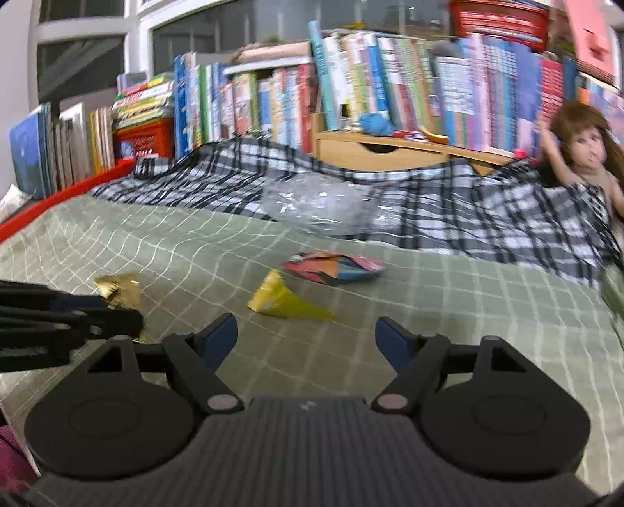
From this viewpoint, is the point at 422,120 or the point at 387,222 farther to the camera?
the point at 422,120

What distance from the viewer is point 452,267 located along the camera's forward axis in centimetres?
26.4

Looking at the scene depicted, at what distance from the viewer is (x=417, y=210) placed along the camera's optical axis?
1.322ft

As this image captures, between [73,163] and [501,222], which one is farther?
[73,163]

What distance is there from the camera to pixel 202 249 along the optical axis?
1.001 ft

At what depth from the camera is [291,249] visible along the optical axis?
0.997ft

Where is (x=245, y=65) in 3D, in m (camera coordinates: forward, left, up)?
(0.532, 0.138, 0.402)

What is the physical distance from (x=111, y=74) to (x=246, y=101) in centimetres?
66.5

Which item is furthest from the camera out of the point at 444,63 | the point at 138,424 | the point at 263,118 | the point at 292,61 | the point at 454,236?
the point at 263,118

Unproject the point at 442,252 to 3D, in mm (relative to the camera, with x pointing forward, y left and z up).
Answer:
(292, -144, -3)

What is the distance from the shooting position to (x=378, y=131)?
0.51 m

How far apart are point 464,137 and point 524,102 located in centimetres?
15.6

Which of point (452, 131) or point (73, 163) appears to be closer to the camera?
point (452, 131)

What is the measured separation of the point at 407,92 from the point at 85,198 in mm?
701

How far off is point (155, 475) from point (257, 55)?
2.252 feet

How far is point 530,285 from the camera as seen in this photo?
23.0cm

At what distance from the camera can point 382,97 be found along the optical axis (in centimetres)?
51.6

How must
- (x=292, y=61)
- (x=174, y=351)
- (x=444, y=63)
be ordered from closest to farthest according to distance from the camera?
(x=174, y=351) < (x=444, y=63) < (x=292, y=61)

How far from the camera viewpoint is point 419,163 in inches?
19.03

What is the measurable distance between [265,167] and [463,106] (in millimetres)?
408

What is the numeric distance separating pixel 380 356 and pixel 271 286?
10.2 centimetres

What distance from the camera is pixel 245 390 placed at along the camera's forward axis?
16.8cm

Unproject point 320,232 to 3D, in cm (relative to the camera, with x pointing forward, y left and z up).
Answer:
(33.1, -1.3, 1.9)
